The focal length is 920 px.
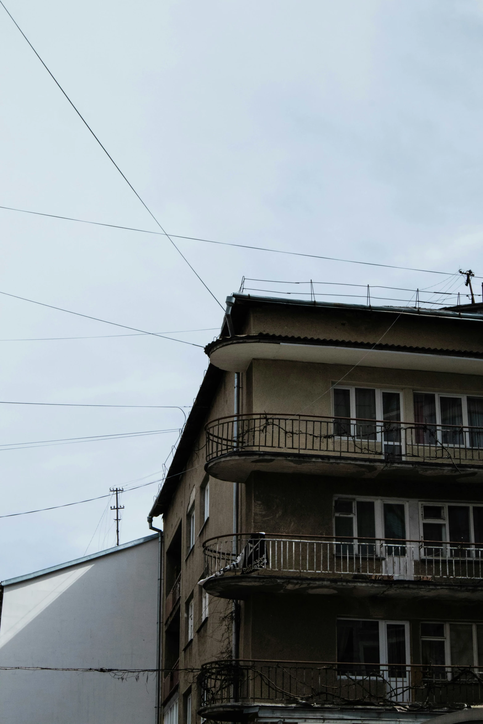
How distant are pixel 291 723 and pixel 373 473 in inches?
223

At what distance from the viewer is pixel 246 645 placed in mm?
19547

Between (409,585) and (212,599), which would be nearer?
(409,585)

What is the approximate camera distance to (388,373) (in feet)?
72.4

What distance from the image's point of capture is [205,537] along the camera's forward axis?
83.5ft

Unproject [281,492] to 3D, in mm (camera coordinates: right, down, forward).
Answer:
(896, 2927, 20594)

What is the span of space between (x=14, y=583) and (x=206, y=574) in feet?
43.3

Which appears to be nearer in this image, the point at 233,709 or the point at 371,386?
the point at 233,709

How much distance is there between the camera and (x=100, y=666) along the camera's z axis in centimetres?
3119

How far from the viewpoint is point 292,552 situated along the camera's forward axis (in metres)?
19.9

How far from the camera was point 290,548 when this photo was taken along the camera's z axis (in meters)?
20.0

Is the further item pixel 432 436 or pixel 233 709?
pixel 432 436

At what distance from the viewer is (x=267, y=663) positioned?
18.9 meters

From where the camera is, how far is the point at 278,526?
66.3 ft

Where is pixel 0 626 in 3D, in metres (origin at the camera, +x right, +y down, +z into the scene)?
(-8.05, 8.84, 30.80)

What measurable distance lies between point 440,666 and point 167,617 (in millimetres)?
14694

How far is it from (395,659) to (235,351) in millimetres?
7618

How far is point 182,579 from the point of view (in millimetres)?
28938

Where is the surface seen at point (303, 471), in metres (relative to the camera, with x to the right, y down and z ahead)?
(1.39, 2.46, 20.64)

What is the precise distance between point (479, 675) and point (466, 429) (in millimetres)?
5633

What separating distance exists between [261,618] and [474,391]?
7.68 metres
